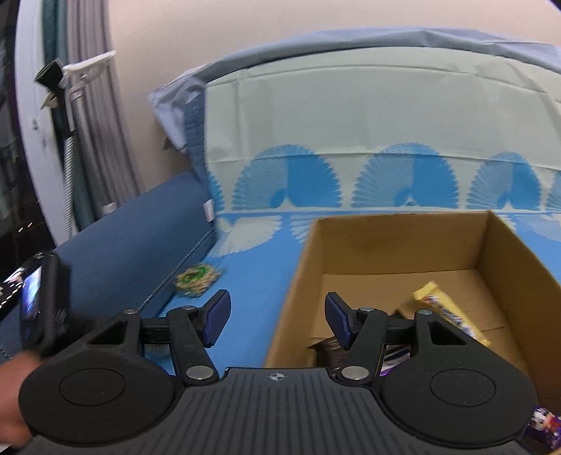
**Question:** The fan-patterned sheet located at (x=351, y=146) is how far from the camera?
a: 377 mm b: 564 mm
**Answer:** b

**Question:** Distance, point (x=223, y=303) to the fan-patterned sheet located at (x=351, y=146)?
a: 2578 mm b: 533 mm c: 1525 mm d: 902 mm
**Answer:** b

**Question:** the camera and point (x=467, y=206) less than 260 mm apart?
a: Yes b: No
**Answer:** b

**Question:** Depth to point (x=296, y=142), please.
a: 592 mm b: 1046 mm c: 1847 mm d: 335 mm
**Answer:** a

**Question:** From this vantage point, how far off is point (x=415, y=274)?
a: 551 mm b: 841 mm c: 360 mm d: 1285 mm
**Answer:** c

